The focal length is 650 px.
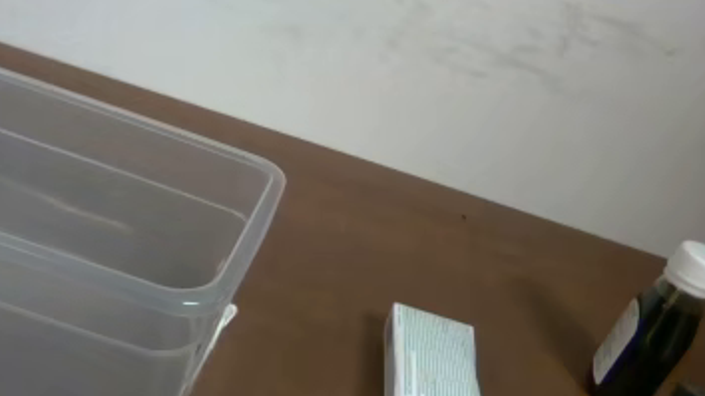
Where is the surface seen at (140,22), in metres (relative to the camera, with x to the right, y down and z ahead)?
(-0.203, -0.168, 0.603)

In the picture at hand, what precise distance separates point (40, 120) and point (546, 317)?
0.373 m

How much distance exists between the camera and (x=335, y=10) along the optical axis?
23.13 inches

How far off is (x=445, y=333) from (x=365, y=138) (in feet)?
0.977

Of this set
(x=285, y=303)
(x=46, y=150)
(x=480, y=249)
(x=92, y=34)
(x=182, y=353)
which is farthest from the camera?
(x=92, y=34)

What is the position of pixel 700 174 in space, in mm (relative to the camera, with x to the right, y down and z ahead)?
(327, -23, 635)

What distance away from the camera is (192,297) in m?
0.235

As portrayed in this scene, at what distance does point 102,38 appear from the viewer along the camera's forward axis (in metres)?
0.612

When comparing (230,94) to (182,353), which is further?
(230,94)

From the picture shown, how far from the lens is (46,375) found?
258mm

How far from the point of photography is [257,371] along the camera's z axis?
1.141 feet

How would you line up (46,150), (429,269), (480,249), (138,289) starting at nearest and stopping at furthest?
(138,289) → (46,150) → (429,269) → (480,249)

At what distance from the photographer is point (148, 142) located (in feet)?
1.112

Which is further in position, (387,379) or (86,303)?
(387,379)

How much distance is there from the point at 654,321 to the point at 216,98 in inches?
16.88

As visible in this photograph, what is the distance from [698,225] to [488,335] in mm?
329

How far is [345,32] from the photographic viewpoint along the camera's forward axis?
59.6cm

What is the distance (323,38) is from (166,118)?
16.4 cm

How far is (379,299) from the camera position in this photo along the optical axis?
443 mm

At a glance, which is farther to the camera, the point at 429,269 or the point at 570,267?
the point at 570,267

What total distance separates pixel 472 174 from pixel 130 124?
39.3cm

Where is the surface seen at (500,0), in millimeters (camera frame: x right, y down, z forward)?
(129, -173, 576)

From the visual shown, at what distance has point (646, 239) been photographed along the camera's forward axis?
0.667m
